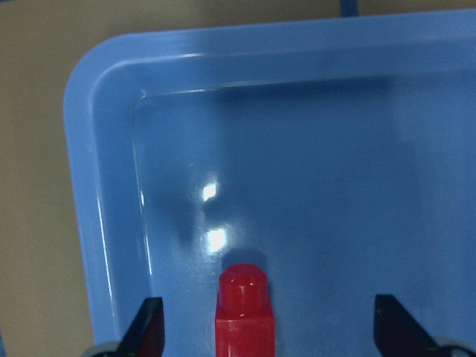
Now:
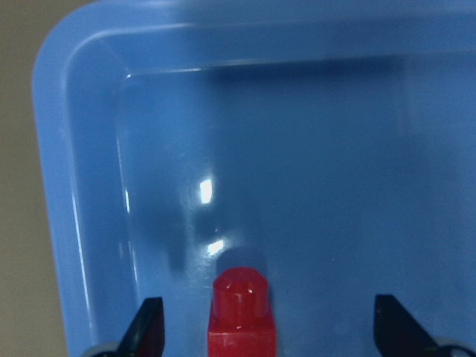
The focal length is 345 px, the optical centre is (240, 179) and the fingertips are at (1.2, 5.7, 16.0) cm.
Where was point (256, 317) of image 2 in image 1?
[257, 306]
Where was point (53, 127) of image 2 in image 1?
[81, 143]
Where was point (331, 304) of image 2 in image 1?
[324, 296]
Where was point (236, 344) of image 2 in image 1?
[239, 330]
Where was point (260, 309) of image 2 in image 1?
[261, 299]
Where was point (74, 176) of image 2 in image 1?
[98, 183]
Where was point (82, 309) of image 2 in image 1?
[106, 299]
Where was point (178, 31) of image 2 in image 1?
[188, 60]
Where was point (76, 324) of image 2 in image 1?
[101, 313]
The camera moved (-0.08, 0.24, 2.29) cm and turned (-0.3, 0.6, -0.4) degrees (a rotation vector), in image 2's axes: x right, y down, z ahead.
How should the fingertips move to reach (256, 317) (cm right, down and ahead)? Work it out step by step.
Match in image 1: (257, 306)
Lens distortion: small
Corrected for the turn = (257, 306) rotated by (0.3, -0.6, 0.4) degrees = (252, 304)
Parallax in y = 304 - 317 = -13 px
Pixels from centre = 304 - 179 = 125 px
Depth = (focal length * move down - pixels from centre * move ahead) / parallax = (345 * 0.24 - 125 * 2.29) / (-13) = (82.8 - 286.25) / (-13) = -203.45 / (-13) = 15.6 cm
Right of the camera = (x - centre x) * depth / focal length = (256 - 240) * 15.6 / 345 = 0.7 cm
Down from the camera = (y - centre y) * depth / focal length = (317 - 179) * 15.6 / 345 = 6.2 cm
Offset = (right, down, depth) - fingertips = (0.7, 6.2, 15.6) - (1.2, 5.7, 16.0) = (-0.5, 0.5, -0.4) cm
Would closing now pinch that exact spot? yes
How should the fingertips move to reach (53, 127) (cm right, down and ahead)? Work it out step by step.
Match in image 1: (81, 143)
Lens distortion: small
Corrected for the turn = (81, 143) rotated by (0.3, -0.6, 0.4) degrees = (77, 140)
Parallax in x = 77 - 53 = 24 px
Pixels from centre = 77 - 240 = -163 px
Depth = (focal length * move right - pixels from centre * move ahead) / parallax = (345 * (-0.08) - (-163) * 2.29) / 24 = (-27.6 - (-373.27)) / 24 = 345.67 / 24 = 14.4 cm
Right of the camera = (x - centre x) * depth / focal length = (53 - 240) * 14.4 / 345 = -7.8 cm
Down from the camera = (y - centre y) * depth / focal length = (127 - 179) * 14.4 / 345 = -2.2 cm
Offset = (right, down, depth) - fingertips = (-7.8, -2.2, 14.4) - (1.2, 5.7, 16.0) = (-9.0, -7.9, -1.6) cm
Would closing now pinch that exact spot? no
